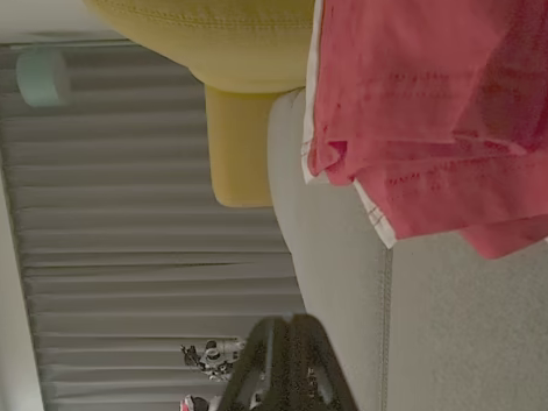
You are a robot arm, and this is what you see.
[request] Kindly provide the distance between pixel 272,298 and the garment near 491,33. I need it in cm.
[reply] 401.9
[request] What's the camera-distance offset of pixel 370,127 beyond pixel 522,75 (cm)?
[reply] 3.0
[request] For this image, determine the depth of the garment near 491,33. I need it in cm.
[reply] 14.0
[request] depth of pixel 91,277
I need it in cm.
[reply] 403.7
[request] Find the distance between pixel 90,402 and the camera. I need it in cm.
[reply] 418.4
